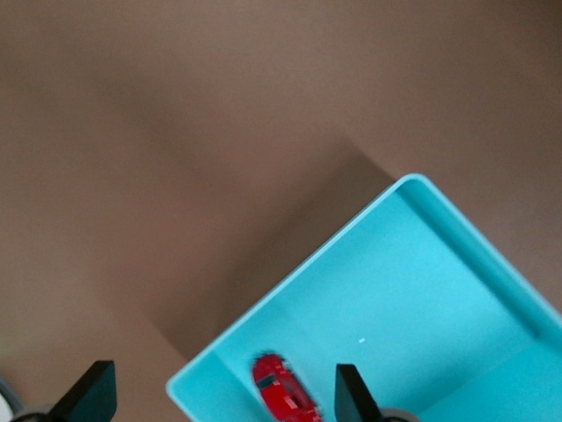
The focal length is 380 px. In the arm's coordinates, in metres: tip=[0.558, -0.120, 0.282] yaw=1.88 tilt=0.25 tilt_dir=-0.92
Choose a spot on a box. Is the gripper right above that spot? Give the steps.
Box: pixel (464, 263)
Going straight down, the gripper lands at: (298, 240)
Offset right in the picture ~ 0.171 m
Offset up in the picture ~ -0.016 m
Picture right, in the arm's axes = (cos(yaw), sin(yaw)) = (cos(1.88), sin(1.88)) = (-0.304, 0.953)
Picture up, in the arm's axes = (-sin(yaw), cos(yaw)) = (-0.953, -0.304)
Move = offset right * picture right + offset up * picture up = 0.171 * (-0.304, 0.953) + (-0.016) * (-0.953, -0.304) = (-0.037, 0.168) m
Goal = tip + move = (0.558, -0.120) + (-0.037, 0.168) = (0.521, 0.048) m
Length of the move = sqrt((-0.037)**2 + 0.168**2) = 0.172 m
Lined up (within 0.02 m)? 0.172 >= 0.02, so no
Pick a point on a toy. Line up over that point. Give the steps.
Toy: pixel (285, 391)
Going straight down, the gripper lands at: (298, 240)
Offset right in the picture ~ -0.004 m
Offset up in the picture ~ -0.149 m
Picture right, in the arm's axes = (cos(yaw), sin(yaw)) = (cos(1.88), sin(1.88)) = (-0.304, 0.953)
Picture up, in the arm's axes = (-sin(yaw), cos(yaw)) = (-0.953, -0.304)
Move = offset right * picture right + offset up * picture up = -0.004 * (-0.304, 0.953) + (-0.149) * (-0.953, -0.304) = (0.143, 0.041) m
Goal = tip + move = (0.558, -0.120) + (0.143, 0.041) = (0.701, -0.079) m
Length of the move = sqrt(0.143**2 + 0.041**2) = 0.149 m
Lined up before moving (within 0.02 m)? 0.149 >= 0.02, so no
